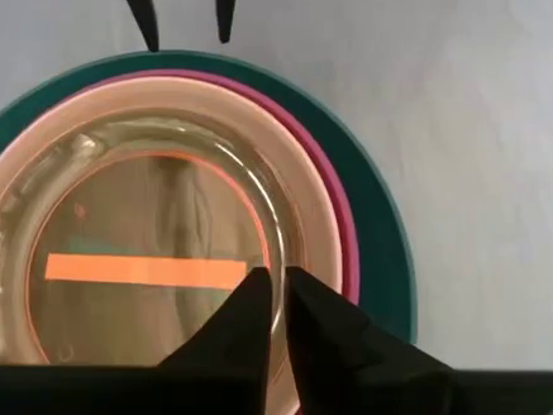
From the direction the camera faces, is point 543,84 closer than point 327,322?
No

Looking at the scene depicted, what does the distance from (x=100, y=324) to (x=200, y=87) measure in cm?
11.8

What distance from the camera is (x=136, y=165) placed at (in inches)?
7.70

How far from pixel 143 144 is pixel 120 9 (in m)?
0.139

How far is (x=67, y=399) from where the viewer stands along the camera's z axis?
0.109ft

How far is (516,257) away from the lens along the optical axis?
0.209m

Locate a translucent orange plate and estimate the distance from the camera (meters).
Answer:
(132,233), 0.189 meters

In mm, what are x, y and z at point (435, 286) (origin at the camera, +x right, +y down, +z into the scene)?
(77, 39, 207)

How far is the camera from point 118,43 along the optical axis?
0.866ft

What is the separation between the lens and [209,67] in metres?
0.201

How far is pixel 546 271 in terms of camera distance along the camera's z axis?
20.7 centimetres

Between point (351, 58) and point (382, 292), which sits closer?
point (382, 292)

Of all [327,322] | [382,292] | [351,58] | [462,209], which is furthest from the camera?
[351,58]

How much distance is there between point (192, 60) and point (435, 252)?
0.510 feet

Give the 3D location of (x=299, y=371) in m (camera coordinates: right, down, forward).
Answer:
(0.005, 0.035, 0.088)

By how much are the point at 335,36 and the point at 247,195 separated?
132 mm

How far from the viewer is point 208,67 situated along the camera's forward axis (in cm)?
20.1

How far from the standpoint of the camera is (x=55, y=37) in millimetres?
270
